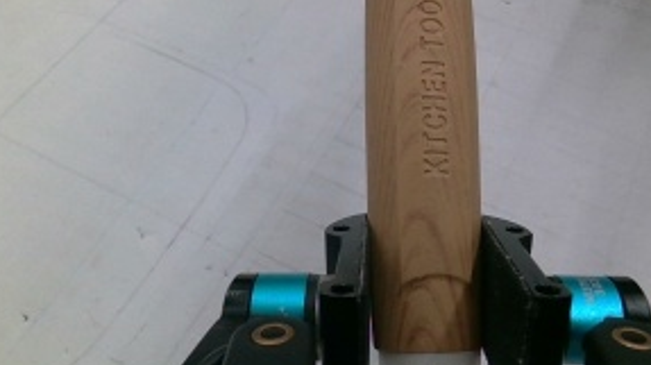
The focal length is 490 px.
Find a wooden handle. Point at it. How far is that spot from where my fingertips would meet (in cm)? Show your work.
Where the fingertips would meet: pixel (418, 266), depth ≈ 11.4 cm
Wooden handle: pixel (420, 64), depth ≈ 9.2 cm
Ahead = object depth − fingertip depth = 9.2 − 11.4 = -2.2 cm
Right of the fingertips ≈ -0.1 cm
Down from the fingertips ≈ -3.9 cm
Total distance = √(ahead² + right² + down²) = √((-2.2)² + (-0.1)² + (-3.9)²) = 4.5 cm
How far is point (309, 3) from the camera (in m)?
0.24
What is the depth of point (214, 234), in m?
0.19
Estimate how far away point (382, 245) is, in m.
0.09
